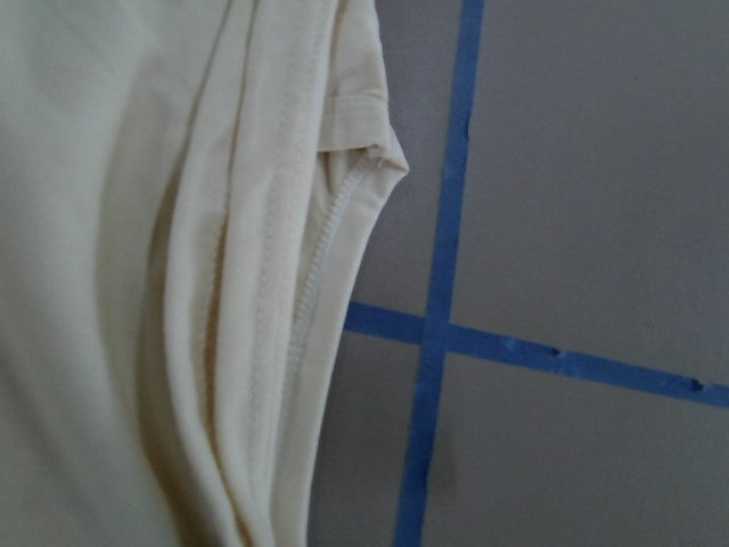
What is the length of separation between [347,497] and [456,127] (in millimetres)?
138

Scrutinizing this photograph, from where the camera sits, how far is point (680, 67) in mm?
260

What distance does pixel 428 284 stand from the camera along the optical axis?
18.7 cm

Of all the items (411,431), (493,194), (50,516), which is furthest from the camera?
(493,194)

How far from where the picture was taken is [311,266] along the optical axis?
0.17 metres

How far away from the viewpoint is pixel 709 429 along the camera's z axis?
0.734 feet

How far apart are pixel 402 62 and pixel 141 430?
0.506 feet

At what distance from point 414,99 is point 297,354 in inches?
4.14

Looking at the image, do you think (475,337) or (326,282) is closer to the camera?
(326,282)

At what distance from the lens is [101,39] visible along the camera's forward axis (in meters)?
0.15

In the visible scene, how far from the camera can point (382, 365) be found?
0.17 m

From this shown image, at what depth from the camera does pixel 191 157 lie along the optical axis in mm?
159

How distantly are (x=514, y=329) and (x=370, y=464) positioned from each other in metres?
0.07

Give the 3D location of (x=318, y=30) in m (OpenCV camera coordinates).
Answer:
(-0.016, -0.082, 0.178)

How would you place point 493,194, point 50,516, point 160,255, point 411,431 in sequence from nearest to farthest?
point 50,516 → point 160,255 → point 411,431 → point 493,194

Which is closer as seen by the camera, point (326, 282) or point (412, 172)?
point (326, 282)

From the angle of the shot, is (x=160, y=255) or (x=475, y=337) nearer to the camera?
(x=160, y=255)

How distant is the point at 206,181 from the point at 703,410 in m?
0.22

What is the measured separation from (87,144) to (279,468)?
0.11m

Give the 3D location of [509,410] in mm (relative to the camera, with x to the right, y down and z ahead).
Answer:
(52, 50, 190)

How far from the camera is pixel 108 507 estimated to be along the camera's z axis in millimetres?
135

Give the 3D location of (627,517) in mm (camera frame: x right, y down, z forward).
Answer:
(98, 92, 196)

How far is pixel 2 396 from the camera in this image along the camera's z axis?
131 mm
